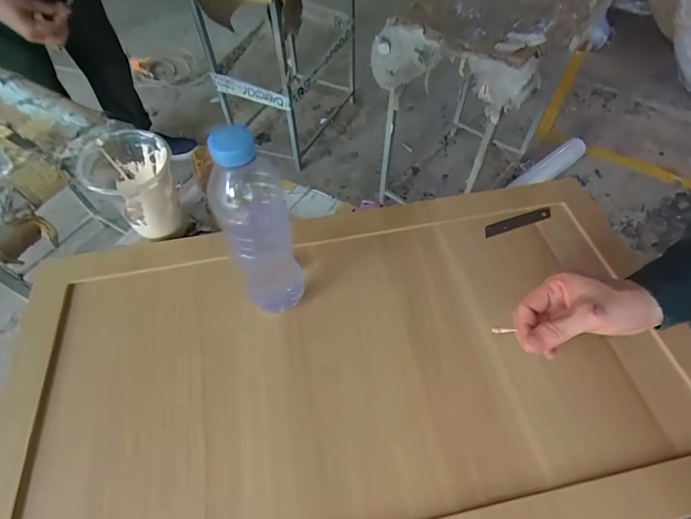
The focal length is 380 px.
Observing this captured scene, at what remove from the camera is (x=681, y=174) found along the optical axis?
1401 millimetres

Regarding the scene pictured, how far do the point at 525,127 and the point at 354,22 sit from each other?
0.755 meters

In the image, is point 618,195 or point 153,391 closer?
point 153,391

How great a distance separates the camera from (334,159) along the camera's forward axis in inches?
57.53

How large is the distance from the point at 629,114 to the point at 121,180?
74.36 inches

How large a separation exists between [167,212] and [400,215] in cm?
28.4

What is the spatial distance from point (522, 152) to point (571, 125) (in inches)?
15.36

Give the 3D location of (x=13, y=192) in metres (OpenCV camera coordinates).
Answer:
(-0.496, -0.100, 0.569)

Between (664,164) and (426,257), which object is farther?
(664,164)

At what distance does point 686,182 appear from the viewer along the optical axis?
137.2 cm

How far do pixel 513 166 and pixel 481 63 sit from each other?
2.138ft

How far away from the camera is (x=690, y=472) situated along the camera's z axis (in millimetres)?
323

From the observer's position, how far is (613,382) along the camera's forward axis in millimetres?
391

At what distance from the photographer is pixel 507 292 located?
1.567 ft

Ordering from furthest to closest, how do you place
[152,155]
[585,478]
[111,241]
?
[111,241]
[152,155]
[585,478]

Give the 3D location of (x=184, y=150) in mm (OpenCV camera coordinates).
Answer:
(-637, -431, 1508)

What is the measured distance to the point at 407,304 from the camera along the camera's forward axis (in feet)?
1.509

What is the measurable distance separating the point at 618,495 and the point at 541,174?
47.12 inches

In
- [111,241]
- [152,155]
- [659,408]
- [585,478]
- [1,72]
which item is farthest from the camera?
[111,241]

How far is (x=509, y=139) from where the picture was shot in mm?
1467

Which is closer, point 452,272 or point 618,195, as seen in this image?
point 452,272

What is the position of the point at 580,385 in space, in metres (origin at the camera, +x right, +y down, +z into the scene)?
(0.247, 0.132, 0.400)

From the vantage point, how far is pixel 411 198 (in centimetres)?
134.7
